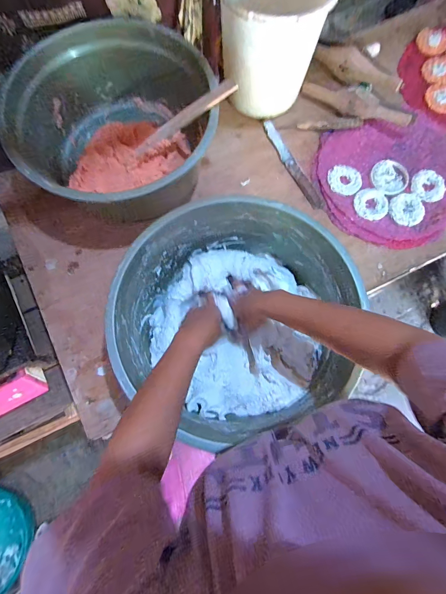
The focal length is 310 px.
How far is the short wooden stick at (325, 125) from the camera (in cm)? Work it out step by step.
Endpoints: (296, 128), (363, 121)
Actual size ≈ 16.9 cm
Size in the image = sqrt((363 - 296)^2 + (128 - 121)^2) = 67 px
Distance = focal length * actual size / size in the image = 310 * 16.9 / 67 = 78.2 cm
